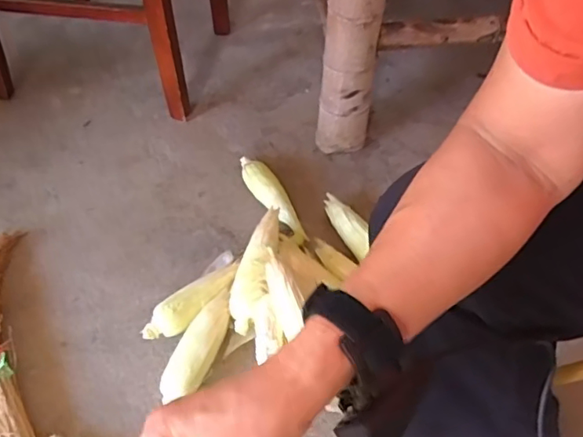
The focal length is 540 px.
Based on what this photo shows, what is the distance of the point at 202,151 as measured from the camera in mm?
1053

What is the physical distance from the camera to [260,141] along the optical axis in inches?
42.05

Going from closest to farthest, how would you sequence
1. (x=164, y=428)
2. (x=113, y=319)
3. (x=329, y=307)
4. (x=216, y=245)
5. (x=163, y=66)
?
(x=164, y=428), (x=329, y=307), (x=113, y=319), (x=216, y=245), (x=163, y=66)

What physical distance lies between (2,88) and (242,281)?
69.0 cm

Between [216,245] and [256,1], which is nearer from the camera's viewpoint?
[216,245]

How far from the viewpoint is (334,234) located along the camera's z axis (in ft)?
3.059

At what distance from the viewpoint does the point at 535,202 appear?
0.353 meters

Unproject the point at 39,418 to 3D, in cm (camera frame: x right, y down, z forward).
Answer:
(-34.1, 27.0, 72.7)

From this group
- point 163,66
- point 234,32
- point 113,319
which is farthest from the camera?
point 234,32

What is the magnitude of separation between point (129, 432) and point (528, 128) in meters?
0.641

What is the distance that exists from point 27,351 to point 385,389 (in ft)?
2.099

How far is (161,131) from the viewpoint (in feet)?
3.515

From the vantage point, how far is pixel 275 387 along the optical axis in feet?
0.941

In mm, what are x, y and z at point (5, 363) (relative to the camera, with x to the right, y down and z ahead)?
(-396, 200, 740)

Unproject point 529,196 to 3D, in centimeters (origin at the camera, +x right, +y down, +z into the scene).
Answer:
(15.3, -1.4, 35.1)

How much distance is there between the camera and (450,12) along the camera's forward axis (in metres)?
1.453

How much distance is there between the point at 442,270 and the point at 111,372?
60.7 centimetres

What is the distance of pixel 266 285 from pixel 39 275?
379 mm

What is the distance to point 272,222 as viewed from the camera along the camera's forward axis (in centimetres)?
86.4

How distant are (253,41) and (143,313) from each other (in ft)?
2.344

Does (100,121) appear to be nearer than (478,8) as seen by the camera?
Yes

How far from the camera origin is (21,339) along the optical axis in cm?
79.3
